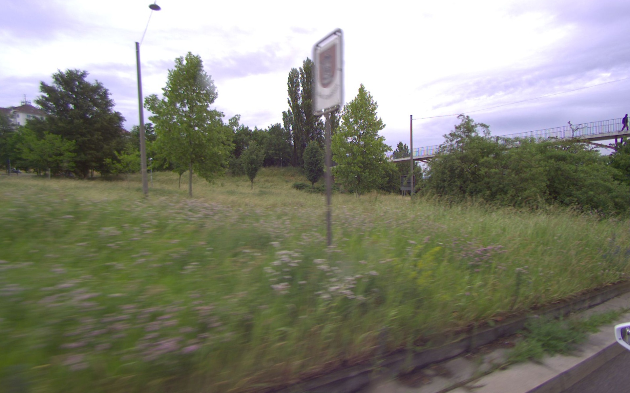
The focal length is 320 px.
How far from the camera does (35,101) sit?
43180 millimetres

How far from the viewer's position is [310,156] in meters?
51.4

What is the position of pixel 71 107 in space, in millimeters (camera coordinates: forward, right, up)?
(42656, -32443, 11614)

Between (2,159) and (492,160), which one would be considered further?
(2,159)

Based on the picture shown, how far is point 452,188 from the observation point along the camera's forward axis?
41.0 feet

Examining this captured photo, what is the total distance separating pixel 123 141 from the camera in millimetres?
45235

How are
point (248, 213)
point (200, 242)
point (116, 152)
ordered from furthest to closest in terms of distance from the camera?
point (116, 152) → point (248, 213) → point (200, 242)

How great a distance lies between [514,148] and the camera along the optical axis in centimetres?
1275

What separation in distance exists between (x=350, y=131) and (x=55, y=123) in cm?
3787

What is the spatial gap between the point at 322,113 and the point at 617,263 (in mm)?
5170

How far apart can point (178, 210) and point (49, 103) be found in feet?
164

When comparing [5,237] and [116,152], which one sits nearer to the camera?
[5,237]

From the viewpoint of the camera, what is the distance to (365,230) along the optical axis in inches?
211

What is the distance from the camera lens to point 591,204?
1023cm

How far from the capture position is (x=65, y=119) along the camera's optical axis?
42320mm

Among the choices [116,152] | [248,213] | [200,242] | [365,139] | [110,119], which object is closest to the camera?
[200,242]

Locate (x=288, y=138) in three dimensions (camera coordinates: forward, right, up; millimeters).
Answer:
(69652, -6277, 12584)

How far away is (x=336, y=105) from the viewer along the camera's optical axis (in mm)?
3598

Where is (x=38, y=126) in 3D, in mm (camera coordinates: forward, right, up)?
(40945, -35357, 8819)

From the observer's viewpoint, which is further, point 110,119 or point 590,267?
point 110,119

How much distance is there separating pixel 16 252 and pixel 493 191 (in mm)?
12450

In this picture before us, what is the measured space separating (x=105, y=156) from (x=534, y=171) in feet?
145

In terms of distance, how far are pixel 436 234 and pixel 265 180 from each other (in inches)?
2092
